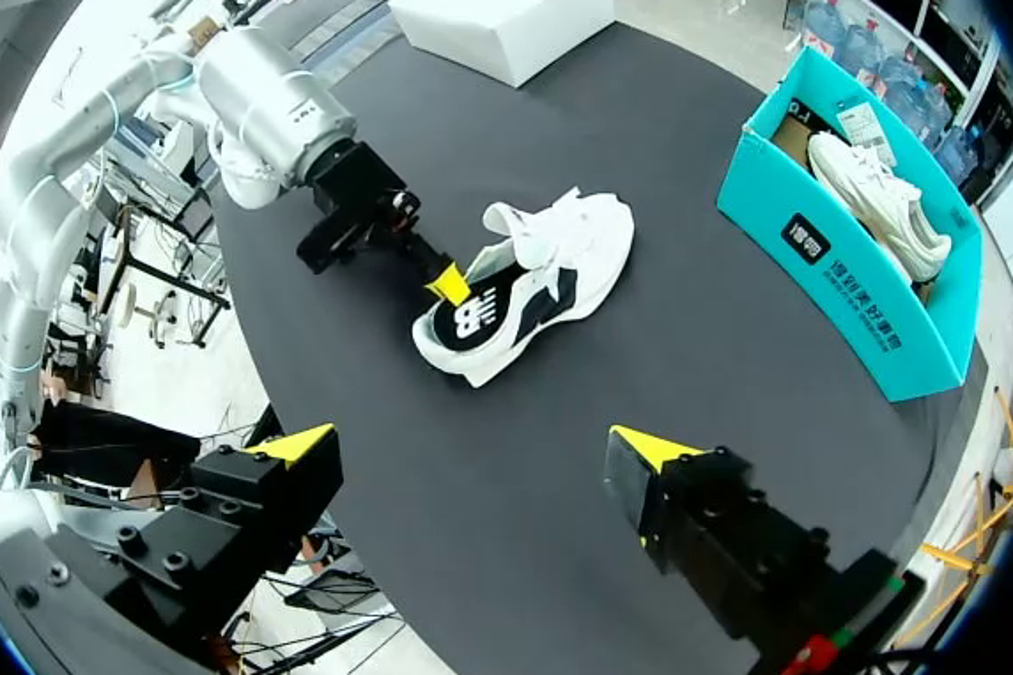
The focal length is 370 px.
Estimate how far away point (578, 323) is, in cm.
42.7
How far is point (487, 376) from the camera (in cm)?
40.8
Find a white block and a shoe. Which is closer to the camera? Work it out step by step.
White block: at (502, 13), depth ≈ 46.4 cm
Shoe: at (556, 268), depth ≈ 39.1 cm
Comparison: 39.1 < 46.4
Closer to the camera: shoe
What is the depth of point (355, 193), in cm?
30.2
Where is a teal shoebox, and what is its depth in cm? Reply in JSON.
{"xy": [764, 199], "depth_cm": 31.8}
